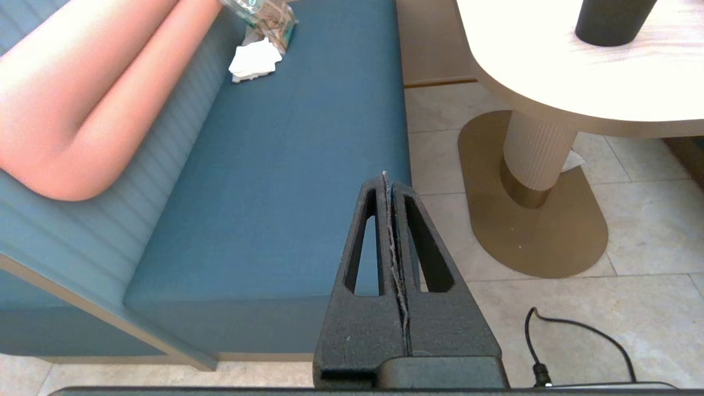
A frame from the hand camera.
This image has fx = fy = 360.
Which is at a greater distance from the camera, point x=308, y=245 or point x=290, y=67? Point x=290, y=67
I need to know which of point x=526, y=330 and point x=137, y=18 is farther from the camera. Point x=526, y=330
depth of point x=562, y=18 Approx. 464 millimeters
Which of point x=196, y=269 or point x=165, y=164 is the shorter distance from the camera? Point x=196, y=269
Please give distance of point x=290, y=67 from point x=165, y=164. Approx. 441 millimeters
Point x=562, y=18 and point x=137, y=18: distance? Approx. 712 millimeters
